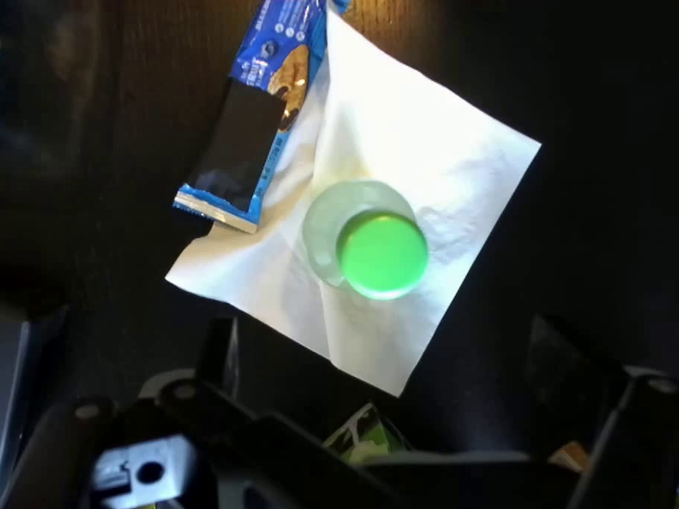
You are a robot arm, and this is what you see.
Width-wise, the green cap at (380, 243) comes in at 0.025m.
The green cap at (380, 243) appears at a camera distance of 0.154m.
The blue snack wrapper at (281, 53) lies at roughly 0.296m from the camera.
